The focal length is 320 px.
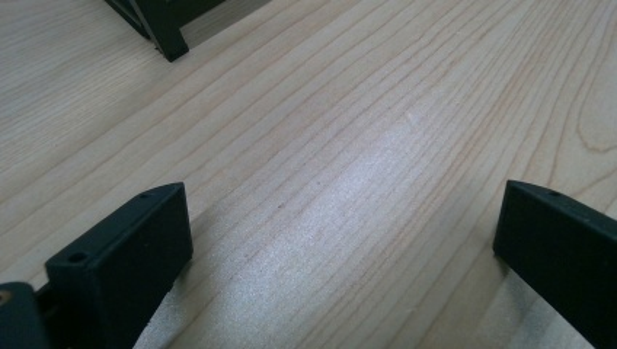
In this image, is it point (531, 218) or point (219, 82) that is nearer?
point (531, 218)

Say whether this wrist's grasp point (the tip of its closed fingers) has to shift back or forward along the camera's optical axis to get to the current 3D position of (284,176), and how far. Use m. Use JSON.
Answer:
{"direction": "forward", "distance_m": 0.040}

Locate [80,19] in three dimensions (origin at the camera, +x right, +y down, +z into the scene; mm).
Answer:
(-158, -107, 216)

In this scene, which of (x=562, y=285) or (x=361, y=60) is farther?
(x=361, y=60)

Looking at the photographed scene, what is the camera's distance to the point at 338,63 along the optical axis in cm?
18.8

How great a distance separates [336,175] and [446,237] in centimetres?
5.6

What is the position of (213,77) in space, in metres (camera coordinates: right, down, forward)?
(-0.056, -0.057, 0.185)

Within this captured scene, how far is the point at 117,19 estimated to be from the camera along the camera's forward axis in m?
0.215

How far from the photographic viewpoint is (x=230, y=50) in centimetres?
19.6

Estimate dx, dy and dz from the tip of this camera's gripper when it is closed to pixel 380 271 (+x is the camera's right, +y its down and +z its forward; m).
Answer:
(0.020, 0.033, 0.019)

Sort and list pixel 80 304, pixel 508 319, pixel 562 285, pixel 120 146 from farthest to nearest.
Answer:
pixel 120 146 > pixel 508 319 > pixel 562 285 > pixel 80 304

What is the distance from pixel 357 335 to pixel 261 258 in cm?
4.9

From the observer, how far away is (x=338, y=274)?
0.132 metres

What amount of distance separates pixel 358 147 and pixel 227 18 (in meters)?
0.131

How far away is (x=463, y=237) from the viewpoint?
13.8 centimetres

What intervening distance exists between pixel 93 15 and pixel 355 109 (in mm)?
196

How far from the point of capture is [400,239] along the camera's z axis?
0.138 metres

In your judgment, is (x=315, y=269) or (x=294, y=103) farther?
(x=294, y=103)

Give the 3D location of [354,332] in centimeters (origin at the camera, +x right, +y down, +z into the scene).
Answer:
(1.8, 6.1, 12.2)

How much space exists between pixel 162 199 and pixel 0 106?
0.174 m

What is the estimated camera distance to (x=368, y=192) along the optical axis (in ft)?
0.488

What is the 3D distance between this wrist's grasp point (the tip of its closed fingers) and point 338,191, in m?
0.036

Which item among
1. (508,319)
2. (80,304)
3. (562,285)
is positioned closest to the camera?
(80,304)

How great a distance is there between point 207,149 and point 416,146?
10.7cm

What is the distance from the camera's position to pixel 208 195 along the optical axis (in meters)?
0.150

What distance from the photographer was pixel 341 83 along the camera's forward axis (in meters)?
0.181

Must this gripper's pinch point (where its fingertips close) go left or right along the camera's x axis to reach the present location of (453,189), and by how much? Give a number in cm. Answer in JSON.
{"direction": "right", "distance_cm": 5.9}
